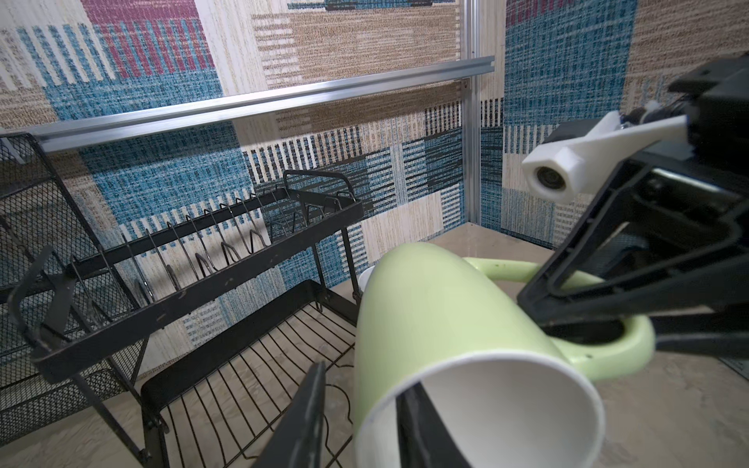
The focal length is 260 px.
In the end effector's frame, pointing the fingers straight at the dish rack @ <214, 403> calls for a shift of 8.4 inches left and 11.6 inches down.
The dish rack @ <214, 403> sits 15.8 inches from the gripper's fingertips.
